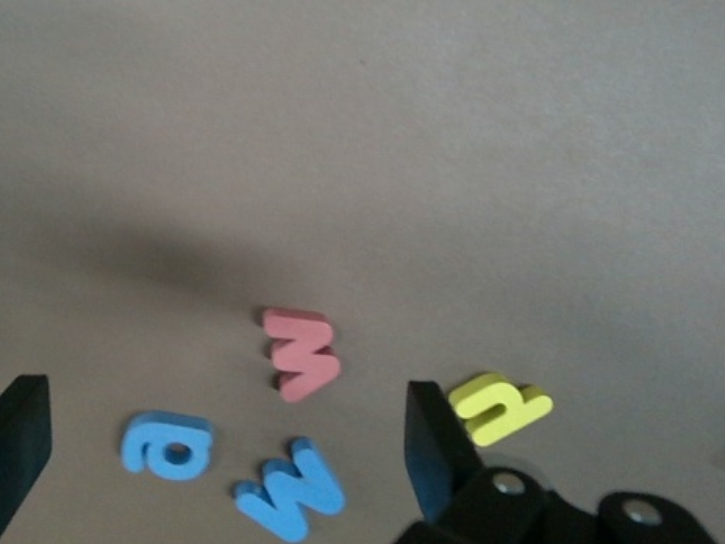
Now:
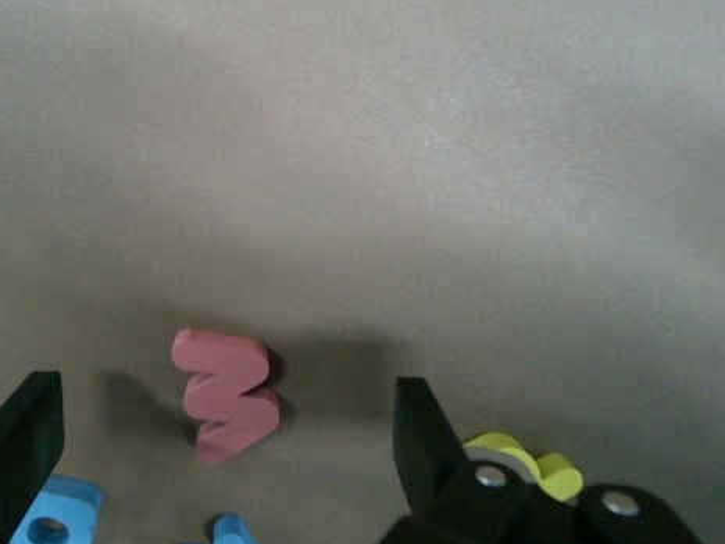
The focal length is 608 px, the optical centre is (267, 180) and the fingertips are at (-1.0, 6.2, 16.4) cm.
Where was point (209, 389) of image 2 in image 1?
[290, 350]
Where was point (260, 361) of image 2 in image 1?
[326, 329]
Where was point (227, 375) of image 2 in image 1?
[302, 340]
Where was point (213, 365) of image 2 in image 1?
[292, 332]
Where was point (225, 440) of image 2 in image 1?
[300, 384]
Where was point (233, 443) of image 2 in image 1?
[306, 386]
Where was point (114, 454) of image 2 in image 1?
[220, 396]
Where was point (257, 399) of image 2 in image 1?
[323, 355]
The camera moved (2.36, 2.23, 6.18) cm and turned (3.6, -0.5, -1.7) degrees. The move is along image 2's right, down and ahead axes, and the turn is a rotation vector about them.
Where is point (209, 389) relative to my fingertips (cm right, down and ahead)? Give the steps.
Same point in image 1: (290, 350)
Lens distortion: small
Without the rotation = (290, 350) rotated by (-3.6, 0.5, 1.7) degrees = (290, 393)
Parallax in x = 290 - 209 = 81 px
Pixels from centre = 290 - 267 = 23 px
Depth = (focal length * move right - pixels from centre * move ahead) / parallax = (608 * 2.36 - 23 * 6.18) / 81 = (1434.88 - 142.14) / 81 = 1292.74 / 81 = 16.0 cm
Right of the camera = (x - centre x) * depth / focal length = (209 - 267) * 16.0 / 608 = -1.5 cm
Down from the camera = (y - centre y) * depth / focal length = (389 - 180) * 16.0 / 608 = 5.5 cm
Offset = (right, down, depth) - fingertips = (-1.5, 5.5, 16.0) - (-1.0, 6.2, 16.4) = (-0.5, -0.7, -0.4) cm
Between the fingers? yes
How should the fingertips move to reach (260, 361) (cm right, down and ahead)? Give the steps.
Same point in image 1: (326, 329)
Lens distortion: small
Without the rotation = (326, 329) rotated by (-3.6, 0.5, 1.7) degrees = (327, 372)
Parallax in x = 327 - 260 = 67 px
Pixels from centre = 327 - 267 = 60 px
Depth = (focal length * move right - pixels from centre * move ahead) / parallax = (608 * 2.36 - 60 * 6.18) / 67 = (1434.88 - 370.8) / 67 = 1064.08 / 67 = 15.9 cm
Right of the camera = (x - centre x) * depth / focal length = (260 - 267) * 15.9 / 608 = -0.2 cm
Down from the camera = (y - centre y) * depth / focal length = (361 - 180) * 15.9 / 608 = 4.7 cm
Offset = (right, down, depth) - fingertips = (-0.2, 4.7, 15.9) - (-1.0, 6.2, 16.4) = (0.8, -1.5, -0.5) cm
Between the fingers? maybe
